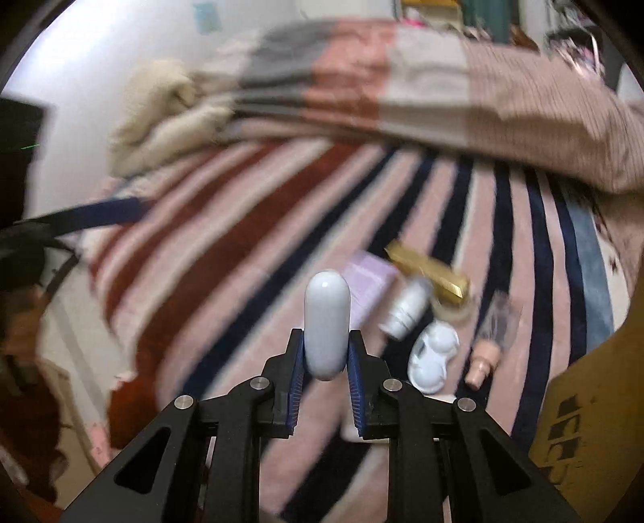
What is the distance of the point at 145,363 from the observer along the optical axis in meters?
0.21

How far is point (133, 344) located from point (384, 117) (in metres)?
0.53

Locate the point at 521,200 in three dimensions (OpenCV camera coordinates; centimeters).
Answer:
(32.1, -11.9, 28.7)

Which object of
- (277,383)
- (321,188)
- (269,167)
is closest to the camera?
(277,383)

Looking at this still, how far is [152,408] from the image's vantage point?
18.0 centimetres

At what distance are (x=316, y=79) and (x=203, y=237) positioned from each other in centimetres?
39.2

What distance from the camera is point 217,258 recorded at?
28.1 cm

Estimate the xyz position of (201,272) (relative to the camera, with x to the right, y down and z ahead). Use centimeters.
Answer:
(-14.2, -0.2, 27.2)

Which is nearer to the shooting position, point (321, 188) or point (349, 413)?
point (349, 413)

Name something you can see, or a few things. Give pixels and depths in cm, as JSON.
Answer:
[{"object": "bottles", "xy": [407, 310], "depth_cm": 19.8}]

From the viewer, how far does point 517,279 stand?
21.1cm

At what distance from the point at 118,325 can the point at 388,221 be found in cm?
38.5

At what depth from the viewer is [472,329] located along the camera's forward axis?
0.628 feet

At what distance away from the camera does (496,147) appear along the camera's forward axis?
304 millimetres

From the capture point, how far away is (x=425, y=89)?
1.045ft

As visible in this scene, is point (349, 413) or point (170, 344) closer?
point (349, 413)

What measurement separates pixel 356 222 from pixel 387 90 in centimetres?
29.7

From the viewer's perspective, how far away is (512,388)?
148mm
